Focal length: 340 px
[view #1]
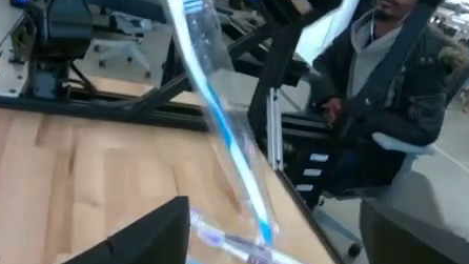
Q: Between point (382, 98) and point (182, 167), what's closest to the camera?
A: point (182, 167)
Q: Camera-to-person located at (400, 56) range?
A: 66.9 centimeters
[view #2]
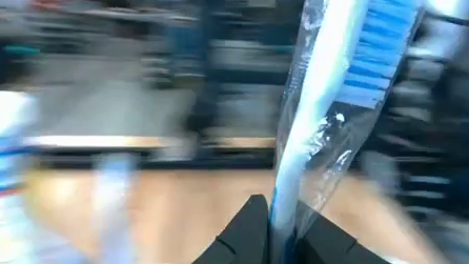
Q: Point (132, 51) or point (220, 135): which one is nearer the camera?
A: point (220, 135)
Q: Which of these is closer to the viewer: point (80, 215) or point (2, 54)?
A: point (80, 215)
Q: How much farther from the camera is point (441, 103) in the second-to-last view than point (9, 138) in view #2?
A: 75.0 centimeters
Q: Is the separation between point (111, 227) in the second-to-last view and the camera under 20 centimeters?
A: no
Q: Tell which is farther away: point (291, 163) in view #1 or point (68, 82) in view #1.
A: point (291, 163) in view #1
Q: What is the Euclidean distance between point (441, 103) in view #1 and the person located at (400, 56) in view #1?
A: 64.2 centimeters
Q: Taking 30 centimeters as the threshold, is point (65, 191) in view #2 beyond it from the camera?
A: yes
